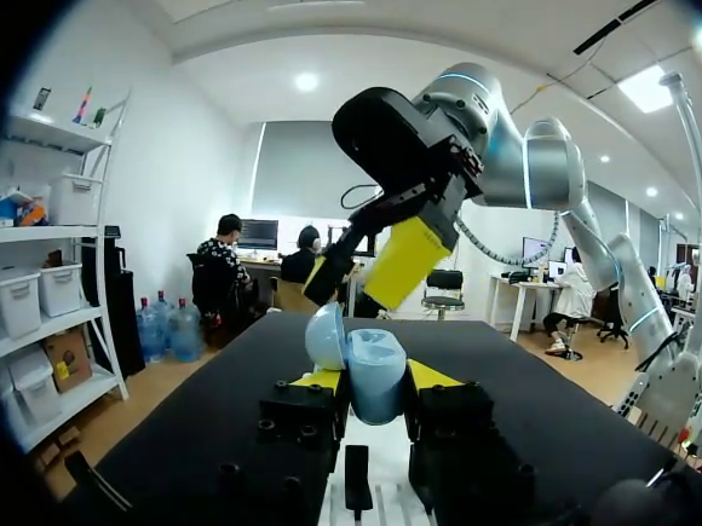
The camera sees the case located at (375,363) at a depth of 10.1cm.
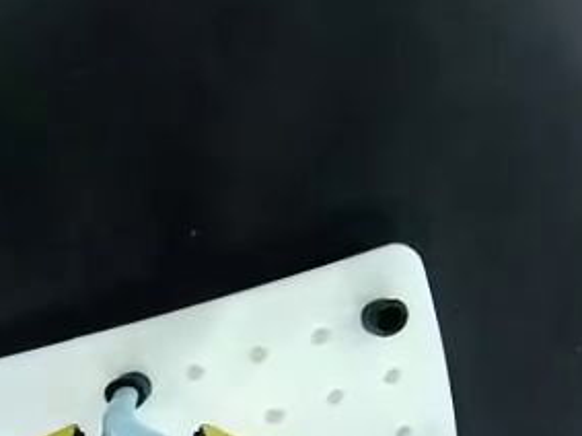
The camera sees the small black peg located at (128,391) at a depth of 10.9cm.
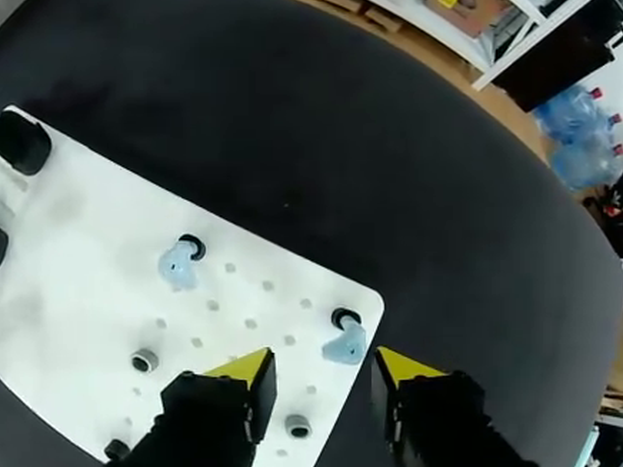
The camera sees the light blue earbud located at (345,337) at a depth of 11.5cm.
